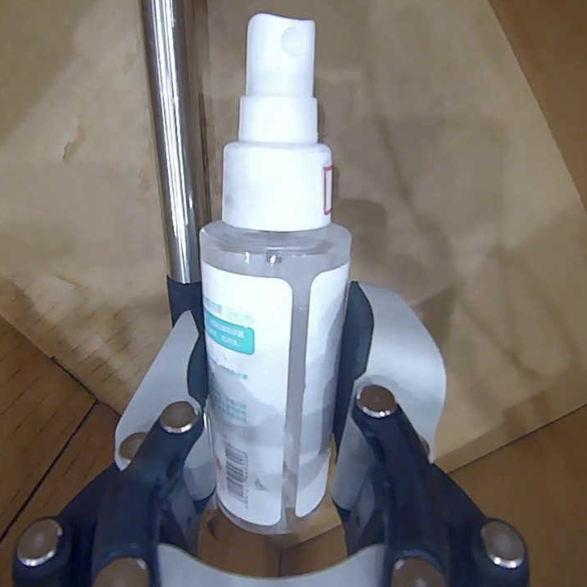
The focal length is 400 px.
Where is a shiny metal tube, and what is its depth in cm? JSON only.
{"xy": [174, 107], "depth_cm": 12.9}
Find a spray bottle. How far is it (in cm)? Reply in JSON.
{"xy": [272, 248], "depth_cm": 8.8}
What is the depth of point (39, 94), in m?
0.140
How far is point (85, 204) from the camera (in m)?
0.154
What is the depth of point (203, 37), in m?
0.131
